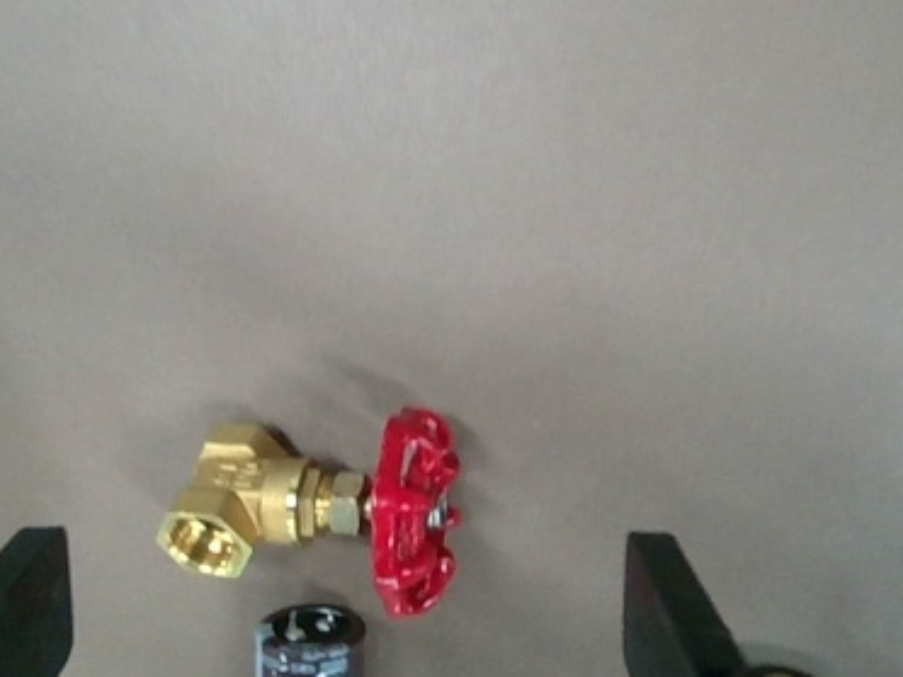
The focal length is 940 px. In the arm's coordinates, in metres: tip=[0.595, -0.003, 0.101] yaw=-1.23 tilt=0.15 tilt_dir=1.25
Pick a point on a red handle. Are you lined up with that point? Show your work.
Red handle: at (416, 469)
Spot straight below the gripper: (392, 489)
Offset right in the picture ≈ 0.005 m
Offset up in the picture ≈ 0.001 m
Picture right, in the arm's axes = (cos(yaw), sin(yaw)) = (cos(-1.23), sin(-1.23)) = (0.334, -0.942)
Picture up, in the arm's axes = (-sin(yaw), cos(yaw)) = (0.942, 0.334)
Move = offset right × picture right + offset up × picture up = 0.005 × (0.334, -0.942) + 0.001 × (0.942, 0.334) = (0.003, -0.004) m
New position = tip + move = (0.595, -0.003) + (0.003, -0.004) = (0.598, -0.007) m
Distance to move = √(0.003² + (-0.004)²) = 0.005 m
Lined up (within 0.02 m)? 0.005 < 0.02, so yes
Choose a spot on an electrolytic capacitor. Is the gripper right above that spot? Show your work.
Electrolytic capacitor: at (309, 641)
Spot straight below the gripper: (392, 489)
Offset right in the picture ≈ -0.027 m
Offset up in the picture ≈ -0.050 m
Picture right, in the arm's axes = (cos(yaw), sin(yaw)) = (cos(-1.23), sin(-1.23)) = (0.334, -0.942)
Picture up, in the arm's axes = (-sin(yaw), cos(yaw)) = (0.942, 0.334)
Move = offset right × picture right + offset up × picture up = -0.027 × (0.334, -0.942) + (-0.050) × (0.942, 0.334) = (-0.056, 0.009) m
New position = tip + move = (0.595, -0.003) + (-0.056, 0.009) = (0.539, 0.006) m
Distance to move = √((-0.056)² + 0.009²) = 0.057 m
Lined up (within 0.02 m)? 0.057 ≥ 0.02, so no
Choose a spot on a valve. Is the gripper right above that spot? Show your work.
Valve: at (256, 493)
Spot straight below the gripper: (392, 489)
Offset right in the picture ≈ -0.038 m
Offset up in the picture ≈ -0.007 m
Picture right, in the arm's axes = (cos(yaw), sin(yaw)) = (cos(-1.23), sin(-1.23)) = (0.334, -0.942)
Picture up, in the arm's axes = (-sin(yaw), cos(yaw)) = (0.942, 0.334)
Move = offset right × picture right + offset up × picture up = -0.038 × (0.334, -0.942) + (-0.007) × (0.942, 0.334) = (-0.019, 0.033) m
New position = tip + move = (0.595, -0.003) + (-0.019, 0.033) = (0.576, 0.030) m
Distance to move = √((-0.019)² + 0.033²) = 0.038 m
Lined up (within 0.02 m)? 0.038 ≥ 0.02, so no
